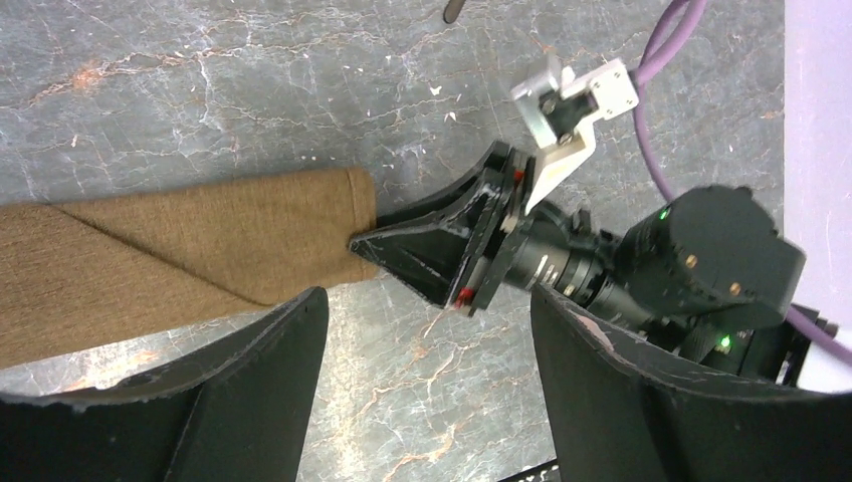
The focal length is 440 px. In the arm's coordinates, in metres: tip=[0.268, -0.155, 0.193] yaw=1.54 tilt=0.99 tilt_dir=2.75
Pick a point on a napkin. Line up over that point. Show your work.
Napkin: at (201, 241)
Going straight down, the gripper lands at: (313, 274)
Error right in the image: about -0.068 m
Error up in the image: about 0.021 m
Image right, in the arm's axes = (cos(yaw), sin(yaw)) = (cos(1.54), sin(1.54)) = (0.031, 1.000)
Image up, in the arm's axes = (-sin(yaw), cos(yaw)) = (-1.000, 0.031)
Move = error right * image right + error up * image up = -0.068 * (0.031, 1.000) + 0.021 * (-1.000, 0.031) = (-0.023, -0.067) m
New position = tip + move = (0.268, -0.155) + (-0.023, -0.067) = (0.245, -0.222) m
Length of the move = sqrt((-0.023)^2 + (-0.067)^2) = 0.071 m
Already lined up (within 0.02 m)? 0.071 >= 0.02, so no
